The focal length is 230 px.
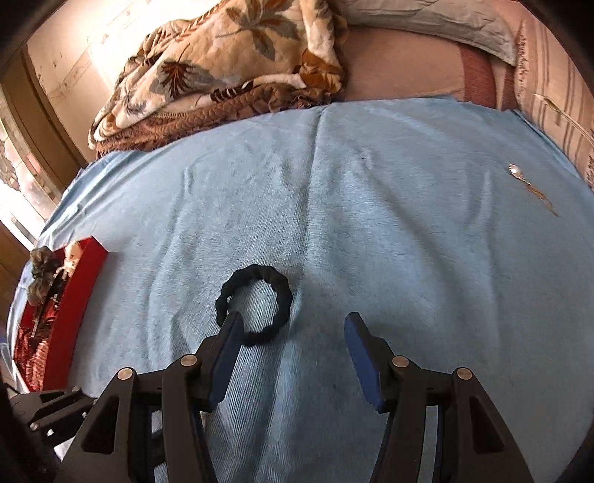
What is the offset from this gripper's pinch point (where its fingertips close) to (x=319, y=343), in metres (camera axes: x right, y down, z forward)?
(0.014, 0.013, -0.006)

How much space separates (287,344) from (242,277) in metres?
0.058

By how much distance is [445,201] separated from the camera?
154 millimetres

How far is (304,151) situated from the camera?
23.8 centimetres

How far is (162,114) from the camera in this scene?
0.365 metres

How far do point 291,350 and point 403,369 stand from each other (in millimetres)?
71

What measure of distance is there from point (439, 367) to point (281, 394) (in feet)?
0.294

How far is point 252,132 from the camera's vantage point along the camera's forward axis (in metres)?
0.309

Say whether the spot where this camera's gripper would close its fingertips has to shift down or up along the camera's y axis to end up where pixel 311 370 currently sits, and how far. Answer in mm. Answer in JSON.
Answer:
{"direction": "down", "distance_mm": 27}

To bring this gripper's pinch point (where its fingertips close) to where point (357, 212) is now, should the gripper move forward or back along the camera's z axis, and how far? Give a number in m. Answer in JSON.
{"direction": "forward", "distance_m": 0.042}

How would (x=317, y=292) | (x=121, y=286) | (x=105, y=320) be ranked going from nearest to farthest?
(x=317, y=292) → (x=105, y=320) → (x=121, y=286)

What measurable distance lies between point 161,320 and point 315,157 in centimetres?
21.5

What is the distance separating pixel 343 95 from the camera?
333 mm

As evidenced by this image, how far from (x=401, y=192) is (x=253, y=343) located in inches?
6.38

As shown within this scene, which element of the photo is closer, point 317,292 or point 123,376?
point 123,376

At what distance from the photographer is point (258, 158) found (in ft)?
0.825

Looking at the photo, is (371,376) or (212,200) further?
(212,200)

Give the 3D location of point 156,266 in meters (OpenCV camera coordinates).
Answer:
(-0.132, 0.010, 0.192)

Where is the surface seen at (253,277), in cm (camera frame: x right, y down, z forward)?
(-2.8, 1.5, 15.9)

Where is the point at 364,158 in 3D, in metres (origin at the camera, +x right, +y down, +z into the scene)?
(0.072, -0.099, 0.208)

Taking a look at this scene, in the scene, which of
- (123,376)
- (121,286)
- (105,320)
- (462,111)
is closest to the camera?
(123,376)

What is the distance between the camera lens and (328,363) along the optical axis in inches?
4.54

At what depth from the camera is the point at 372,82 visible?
1.007ft

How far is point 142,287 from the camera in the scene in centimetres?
18.2

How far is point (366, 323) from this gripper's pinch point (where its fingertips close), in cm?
4.2

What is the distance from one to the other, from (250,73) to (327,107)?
154 mm

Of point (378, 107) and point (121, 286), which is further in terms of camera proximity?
point (378, 107)
